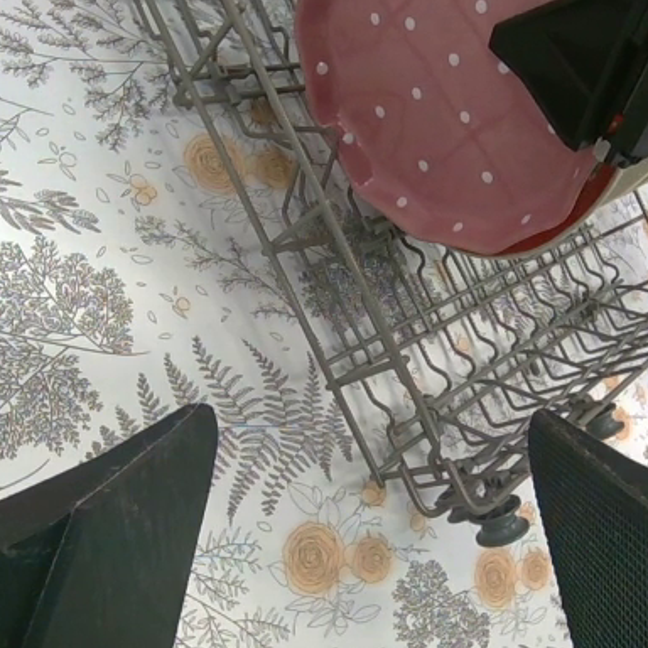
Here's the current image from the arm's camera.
<question>Work out how far the rack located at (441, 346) is from the camera's viewpoint. (Unit: metres) A rough figure will do. Format: JSON</question>
<answer>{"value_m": 0.47}</answer>
<question>For the next grasp on the rack, shift left or shift right? Format: JSON</question>
<answer>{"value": "right"}</answer>
<question>Tell me the sideways distance I'd have to cover to line up with the pink dotted plate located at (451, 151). (Unit: metres) A rough figure will do. Format: JSON Use signs: + is left.</question>
<answer>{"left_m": -0.04}</answer>
<question>Compute the distance along the gripper's forward axis from the finger tips to the pink dotted plate. (Unit: metres) A rough figure will do. Format: JSON</question>
<answer>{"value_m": 0.23}</answer>
